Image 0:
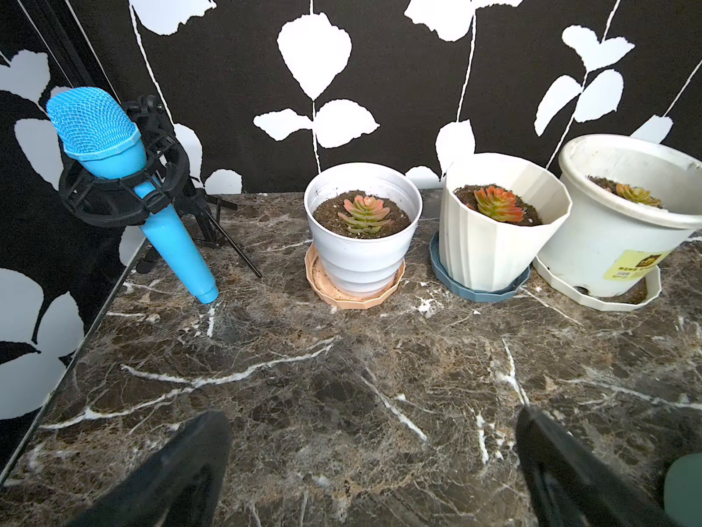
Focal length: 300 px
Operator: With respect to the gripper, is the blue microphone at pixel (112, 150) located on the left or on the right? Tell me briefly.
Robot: Confirmed: left.
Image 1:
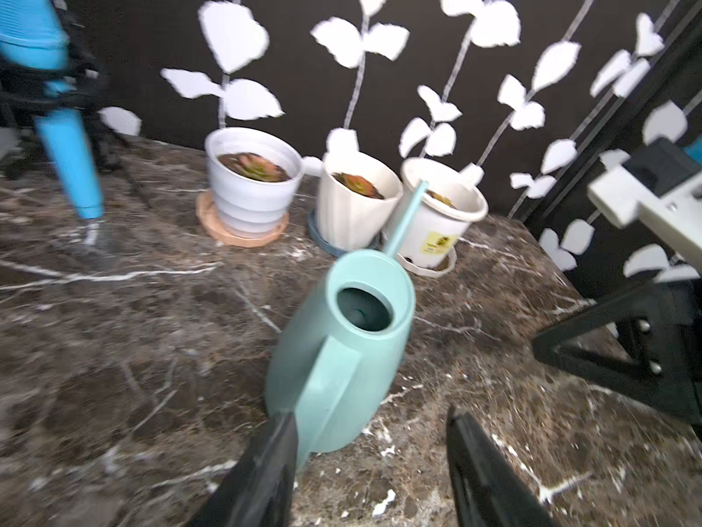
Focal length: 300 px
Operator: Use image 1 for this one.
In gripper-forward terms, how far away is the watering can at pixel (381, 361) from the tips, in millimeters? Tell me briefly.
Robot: Around 122 mm to go.
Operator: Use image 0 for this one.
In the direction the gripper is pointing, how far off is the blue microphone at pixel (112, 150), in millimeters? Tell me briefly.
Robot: 168 mm more.
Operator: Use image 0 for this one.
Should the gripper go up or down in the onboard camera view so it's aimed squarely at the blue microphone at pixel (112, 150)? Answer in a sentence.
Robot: Shift up.
